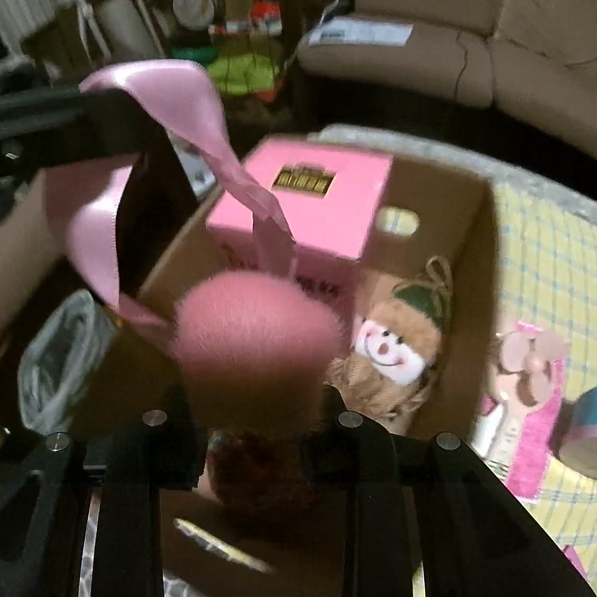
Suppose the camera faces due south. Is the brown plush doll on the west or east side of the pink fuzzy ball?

West

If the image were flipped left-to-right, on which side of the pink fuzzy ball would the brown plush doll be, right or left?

Left

